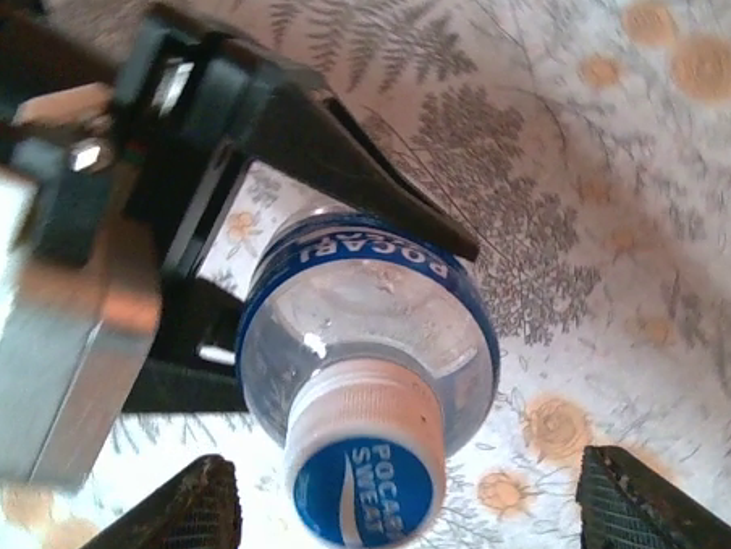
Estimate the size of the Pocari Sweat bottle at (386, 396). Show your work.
True span ≈ 6.1 cm
Opposite edges: (241, 325), (470, 438)
Span in the image = √((470 - 241)² + (438 - 325)²) = 255 px
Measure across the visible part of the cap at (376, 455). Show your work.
True span ≈ 2.8 cm
Opposite edges: (285, 455), (443, 455)
Span in the image = 443 - 285 = 158 px
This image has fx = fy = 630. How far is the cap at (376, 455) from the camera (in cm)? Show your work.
Distance = focal length × true span / span in the image = 630 × 2.8 / 158 = 11.2 cm
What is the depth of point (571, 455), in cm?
29.4
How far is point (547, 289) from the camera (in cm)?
31.1
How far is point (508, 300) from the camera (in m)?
0.312
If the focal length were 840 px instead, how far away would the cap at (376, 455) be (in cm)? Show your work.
Distance = focal length × true span / span in the image = 840 × 2.8 / 158 = 14.9 cm
